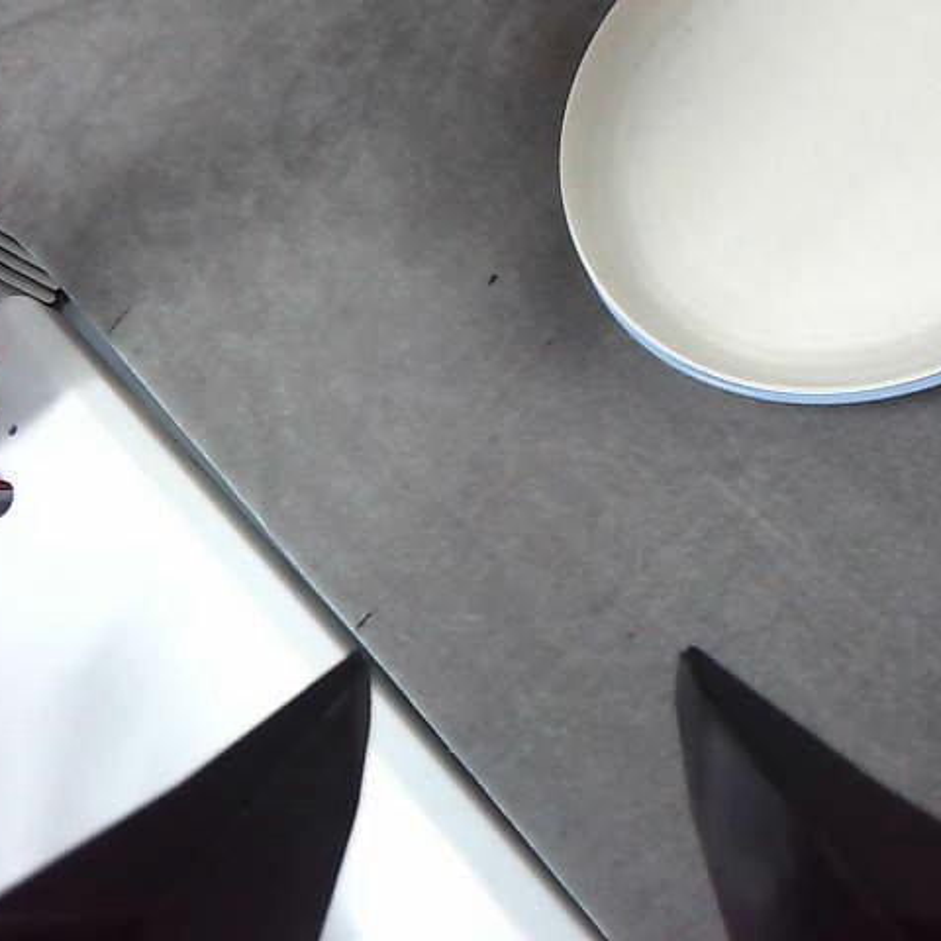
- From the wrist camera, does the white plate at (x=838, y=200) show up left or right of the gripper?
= right
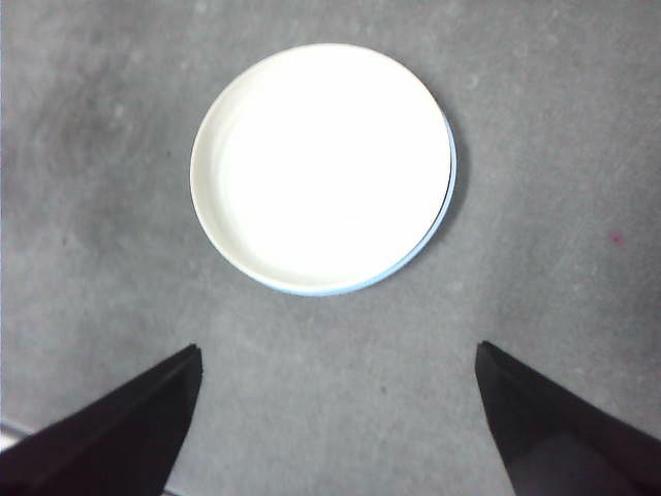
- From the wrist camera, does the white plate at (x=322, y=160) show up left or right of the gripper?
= left
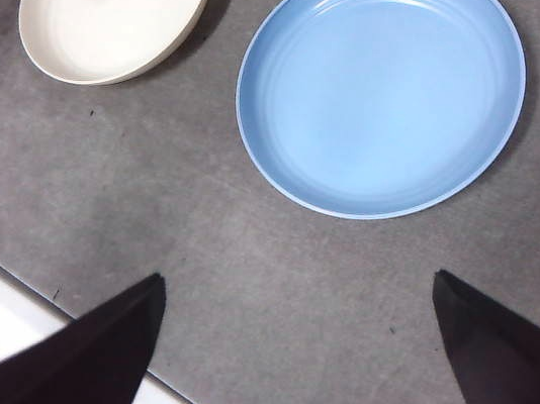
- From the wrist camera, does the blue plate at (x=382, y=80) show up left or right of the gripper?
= right
